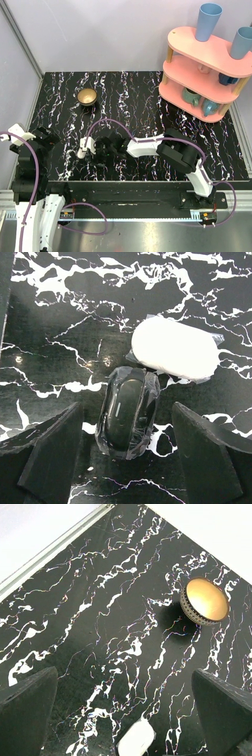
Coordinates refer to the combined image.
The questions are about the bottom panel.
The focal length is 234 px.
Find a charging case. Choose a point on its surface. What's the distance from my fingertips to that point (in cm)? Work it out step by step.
Where the fingertips would meet: at (124, 672), depth ≈ 14.9 cm
Charging case: at (136, 741), depth ≈ 35.4 cm
Forward = object depth − fingertip depth = 35.4 − 14.9 = 20.5 cm
Right of the fingertips ≈ 1.6 cm
Down from the fingertips ≈ 13.3 cm
Straight-line distance = √(forward² + right² + down²) = √(20.5² + 1.6² + 13.3²) = 24.5 cm
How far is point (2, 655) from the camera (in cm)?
35.5
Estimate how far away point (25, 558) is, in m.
0.429
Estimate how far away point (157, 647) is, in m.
0.466
